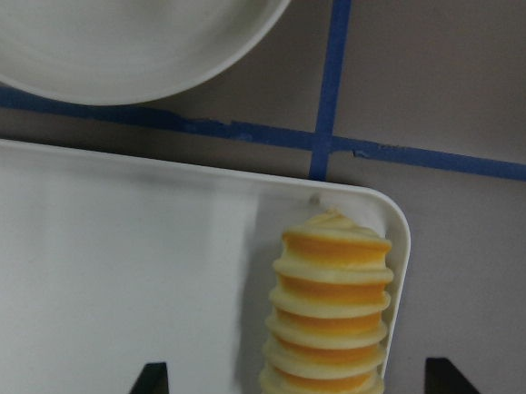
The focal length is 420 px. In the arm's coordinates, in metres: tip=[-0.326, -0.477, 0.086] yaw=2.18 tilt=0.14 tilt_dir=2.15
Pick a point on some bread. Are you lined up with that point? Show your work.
Bread: pixel (329, 337)
Going straight down, the gripper lands at: (269, 315)
Error right in the picture ≈ 0.026 m
Error up in the picture ≈ -0.006 m
Picture right, in the arm's axes = (cos(yaw), sin(yaw)) = (cos(2.18), sin(2.18)) = (-0.572, 0.820)
Picture up, in the arm's axes = (-sin(yaw), cos(yaw)) = (-0.820, -0.572)
Move = error right * picture right + error up * picture up = 0.026 * (-0.572, 0.820) + (-0.006) * (-0.820, -0.572) = (-0.010, 0.025) m
Target = tip + move = (-0.326, -0.477) + (-0.010, 0.025) = (-0.336, -0.452) m
Length of the move = sqrt((-0.010)^2 + 0.025^2) = 0.027 m
Lined up (within 0.02 m)? 0.027 >= 0.02, so no
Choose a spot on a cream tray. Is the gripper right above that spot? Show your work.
Cream tray: pixel (107, 273)
Going straight down, the gripper lands at: (269, 315)
Error right in the picture ≈ -0.084 m
Error up in the picture ≈ 0.021 m
Picture right, in the arm's axes = (cos(yaw), sin(yaw)) = (cos(2.18), sin(2.18)) = (-0.572, 0.820)
Picture up, in the arm's axes = (-sin(yaw), cos(yaw)) = (-0.820, -0.572)
Move = error right * picture right + error up * picture up = -0.084 * (-0.572, 0.820) + 0.021 * (-0.820, -0.572) = (0.031, -0.081) m
Target = tip + move = (-0.326, -0.477) + (0.031, -0.081) = (-0.295, -0.558) m
Length of the move = sqrt(0.031^2 + (-0.081)^2) = 0.087 m
Lined up (within 0.02 m)? 0.087 >= 0.02, so no
